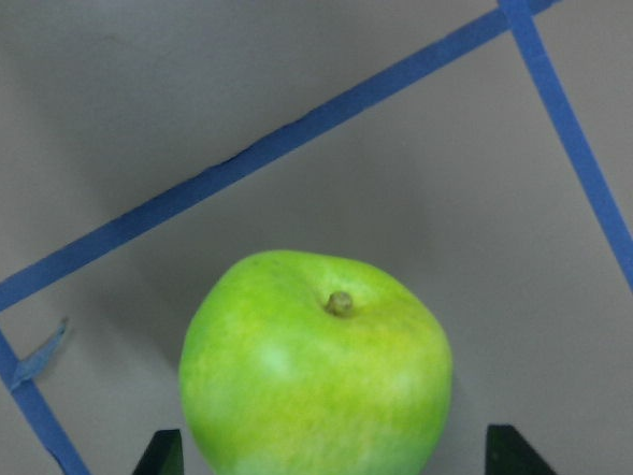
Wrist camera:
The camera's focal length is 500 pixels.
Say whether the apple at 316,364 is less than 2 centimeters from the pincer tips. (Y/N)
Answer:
N
